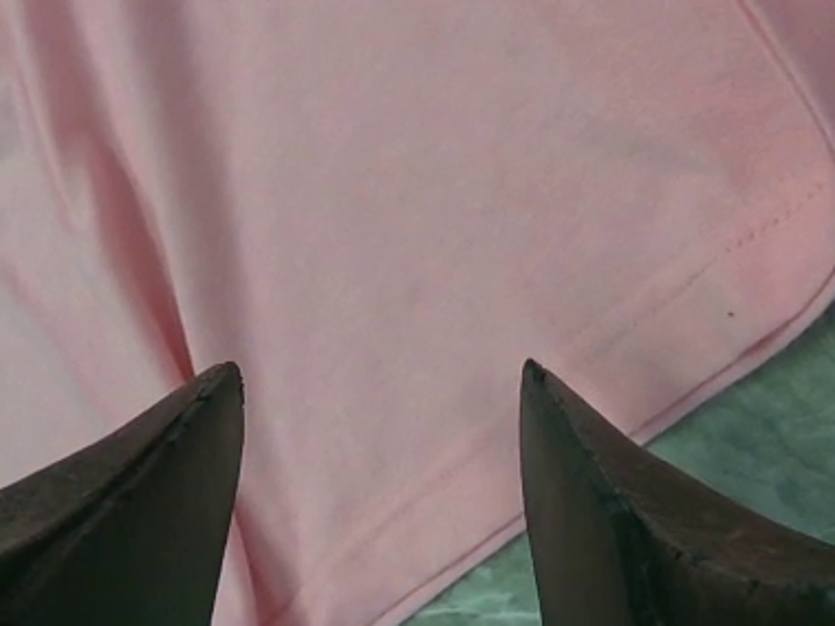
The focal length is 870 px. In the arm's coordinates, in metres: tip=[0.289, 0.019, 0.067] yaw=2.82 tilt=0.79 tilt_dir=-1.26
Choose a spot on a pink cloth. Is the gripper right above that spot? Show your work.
Pink cloth: pixel (373, 80)
Spot straight below the gripper: (517, 303)
Offset right in the picture ≈ -0.039 m
Offset up in the picture ≈ 0.049 m
Picture right, in the arm's axes = (cos(yaw), sin(yaw)) = (cos(2.82), sin(2.82)) = (-0.949, 0.316)
Picture up, in the arm's axes = (-sin(yaw), cos(yaw)) = (-0.316, -0.949)
Move = offset right · picture right + offset up · picture up = -0.039 · (-0.949, 0.316) + 0.049 · (-0.316, -0.949) = (0.022, -0.059) m
Target = tip + move = (0.289, 0.019) + (0.022, -0.059) = (0.311, -0.040) m
Distance to move = √(0.022² + (-0.059)²) = 0.063 m
Lined up (within 0.02 m)? 0.063 ≥ 0.02, so no
